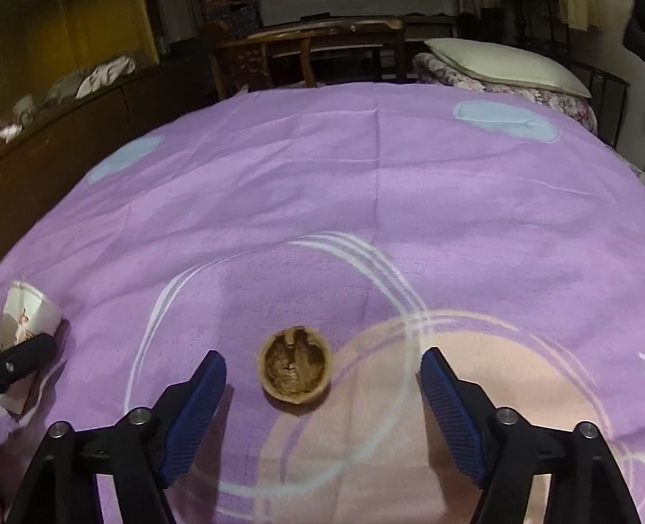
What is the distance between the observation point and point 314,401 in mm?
117

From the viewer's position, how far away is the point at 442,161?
244mm

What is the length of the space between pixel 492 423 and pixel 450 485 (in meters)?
0.041

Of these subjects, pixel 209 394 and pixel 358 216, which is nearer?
pixel 209 394

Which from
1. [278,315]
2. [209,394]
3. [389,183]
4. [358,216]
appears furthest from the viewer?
[389,183]

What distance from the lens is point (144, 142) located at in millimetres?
472

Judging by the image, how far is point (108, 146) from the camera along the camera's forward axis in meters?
0.606

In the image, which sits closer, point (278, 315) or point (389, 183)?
point (278, 315)

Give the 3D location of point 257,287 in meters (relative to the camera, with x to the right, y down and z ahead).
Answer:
(-0.035, 0.014, 0.162)

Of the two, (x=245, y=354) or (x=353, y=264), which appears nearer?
(x=245, y=354)

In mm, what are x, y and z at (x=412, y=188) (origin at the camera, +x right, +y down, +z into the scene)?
(66, -55, 218)

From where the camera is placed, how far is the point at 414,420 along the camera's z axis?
0.105m

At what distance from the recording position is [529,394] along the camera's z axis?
101mm

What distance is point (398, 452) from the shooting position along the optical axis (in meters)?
0.097

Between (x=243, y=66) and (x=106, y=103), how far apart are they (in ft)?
1.630

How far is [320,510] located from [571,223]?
0.235 metres

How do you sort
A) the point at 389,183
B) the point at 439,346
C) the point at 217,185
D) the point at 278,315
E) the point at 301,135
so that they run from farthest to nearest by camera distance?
1. the point at 301,135
2. the point at 217,185
3. the point at 389,183
4. the point at 278,315
5. the point at 439,346

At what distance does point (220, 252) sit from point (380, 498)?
0.160m

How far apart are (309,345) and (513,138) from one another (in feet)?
1.042

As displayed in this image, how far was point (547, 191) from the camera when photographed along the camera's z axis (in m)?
0.203

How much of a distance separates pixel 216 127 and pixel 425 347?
0.440m

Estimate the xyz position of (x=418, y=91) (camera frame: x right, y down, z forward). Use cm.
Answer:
(15.6, -28.0, 43.3)

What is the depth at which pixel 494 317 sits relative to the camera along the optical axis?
132 millimetres
